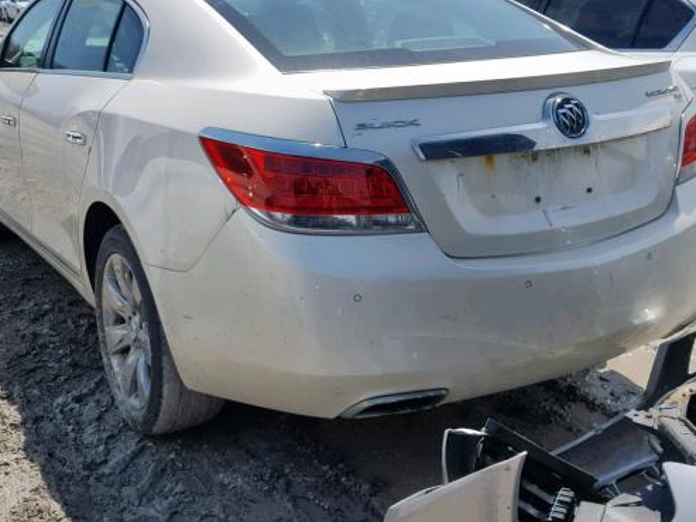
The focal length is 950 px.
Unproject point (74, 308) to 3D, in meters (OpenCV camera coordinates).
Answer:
(-1.36, 0.23, 4.67)

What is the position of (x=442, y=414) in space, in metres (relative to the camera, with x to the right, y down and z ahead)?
(0.35, 0.57, 3.53)

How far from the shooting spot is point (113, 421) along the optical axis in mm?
3537

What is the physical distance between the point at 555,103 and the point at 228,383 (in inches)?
49.0

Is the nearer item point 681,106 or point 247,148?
point 247,148

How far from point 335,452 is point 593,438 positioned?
123 centimetres

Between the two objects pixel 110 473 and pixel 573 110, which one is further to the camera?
pixel 110 473

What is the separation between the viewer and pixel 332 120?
2.51 meters

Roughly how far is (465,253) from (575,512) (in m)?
0.84

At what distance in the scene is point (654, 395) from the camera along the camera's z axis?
2347mm

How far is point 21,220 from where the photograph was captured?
455 cm

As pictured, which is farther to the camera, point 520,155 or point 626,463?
point 520,155

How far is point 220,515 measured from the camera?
9.64 ft

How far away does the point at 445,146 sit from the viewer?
8.22 feet

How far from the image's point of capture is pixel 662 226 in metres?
2.92

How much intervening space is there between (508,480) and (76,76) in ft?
8.73

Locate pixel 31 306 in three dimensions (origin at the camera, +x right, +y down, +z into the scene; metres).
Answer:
(-1.58, 0.23, 4.71)

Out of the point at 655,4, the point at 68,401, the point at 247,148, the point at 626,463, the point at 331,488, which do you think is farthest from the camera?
the point at 655,4

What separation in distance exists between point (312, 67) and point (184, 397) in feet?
3.79

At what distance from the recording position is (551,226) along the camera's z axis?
2662 millimetres

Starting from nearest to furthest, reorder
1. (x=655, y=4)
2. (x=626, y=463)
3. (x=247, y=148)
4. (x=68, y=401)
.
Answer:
(x=626, y=463), (x=247, y=148), (x=68, y=401), (x=655, y=4)

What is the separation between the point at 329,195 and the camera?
97.8 inches

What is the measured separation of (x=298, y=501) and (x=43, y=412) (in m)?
1.21
